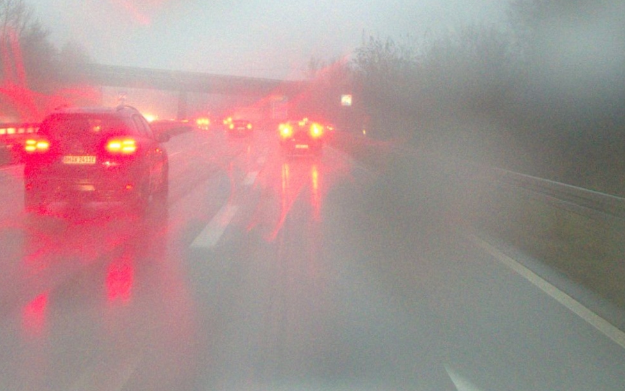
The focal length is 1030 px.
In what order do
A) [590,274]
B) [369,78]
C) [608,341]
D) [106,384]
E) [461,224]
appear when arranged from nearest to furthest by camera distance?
[106,384] < [608,341] < [590,274] < [461,224] < [369,78]

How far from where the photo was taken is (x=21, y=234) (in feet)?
47.0

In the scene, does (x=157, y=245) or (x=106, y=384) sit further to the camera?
(x=157, y=245)

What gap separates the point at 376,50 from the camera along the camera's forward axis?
207ft

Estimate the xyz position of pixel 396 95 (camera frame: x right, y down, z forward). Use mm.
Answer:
(5156, -5843, 63422)

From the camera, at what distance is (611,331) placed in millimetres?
7457

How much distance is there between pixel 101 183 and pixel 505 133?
38084 mm

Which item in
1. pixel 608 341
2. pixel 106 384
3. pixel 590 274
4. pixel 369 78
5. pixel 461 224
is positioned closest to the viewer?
pixel 106 384

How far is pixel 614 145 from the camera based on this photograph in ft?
107

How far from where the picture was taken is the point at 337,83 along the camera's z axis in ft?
209

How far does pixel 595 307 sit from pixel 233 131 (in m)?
62.2

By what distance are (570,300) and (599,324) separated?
56.3 inches

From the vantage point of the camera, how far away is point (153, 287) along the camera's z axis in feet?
48.2

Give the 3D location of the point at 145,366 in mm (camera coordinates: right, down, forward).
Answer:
(-1028, 1001, 6476)

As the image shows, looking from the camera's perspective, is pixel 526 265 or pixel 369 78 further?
pixel 369 78

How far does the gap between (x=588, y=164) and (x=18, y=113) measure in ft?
89.9

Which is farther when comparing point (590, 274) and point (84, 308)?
point (84, 308)

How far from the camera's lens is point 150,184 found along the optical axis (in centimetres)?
1461

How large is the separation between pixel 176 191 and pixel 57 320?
7.59 feet

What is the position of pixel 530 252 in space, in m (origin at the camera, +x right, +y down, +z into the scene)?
(2.61, 0.65, 12.43)

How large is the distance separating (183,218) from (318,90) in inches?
1942

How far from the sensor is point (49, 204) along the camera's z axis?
1449 centimetres

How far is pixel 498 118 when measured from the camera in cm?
5121
